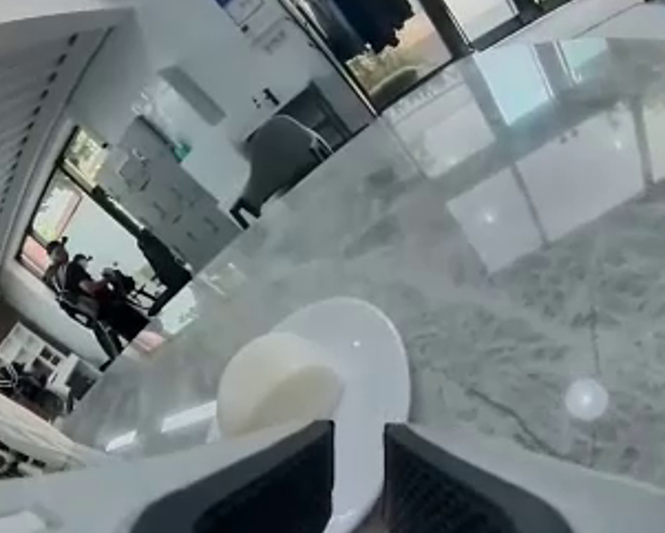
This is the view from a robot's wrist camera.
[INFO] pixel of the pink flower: not in view
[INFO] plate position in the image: [365, 350]
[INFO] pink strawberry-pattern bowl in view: no
